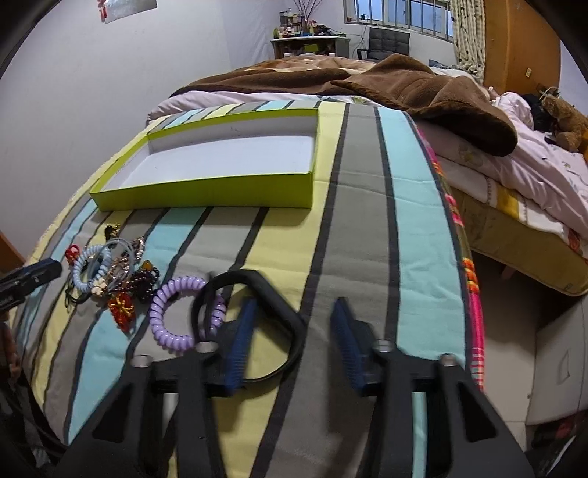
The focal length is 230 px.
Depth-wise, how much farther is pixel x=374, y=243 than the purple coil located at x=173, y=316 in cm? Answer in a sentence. In this image, pixel x=374, y=243 is behind the purple coil located at x=173, y=316 by roughly 2.1 centimeters.
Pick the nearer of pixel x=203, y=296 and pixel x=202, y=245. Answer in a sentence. Comparing pixel x=203, y=296 with pixel x=202, y=245, the nearer to the camera is pixel x=203, y=296.
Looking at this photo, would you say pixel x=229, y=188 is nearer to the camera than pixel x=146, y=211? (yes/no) Yes
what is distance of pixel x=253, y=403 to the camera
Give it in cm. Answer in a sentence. Pixel x=253, y=403 appears at a camera distance of 9.6 centimeters.
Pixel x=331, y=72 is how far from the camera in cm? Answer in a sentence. Seen from the camera, pixel x=331, y=72 lies at a depth of 60.2 centimeters.
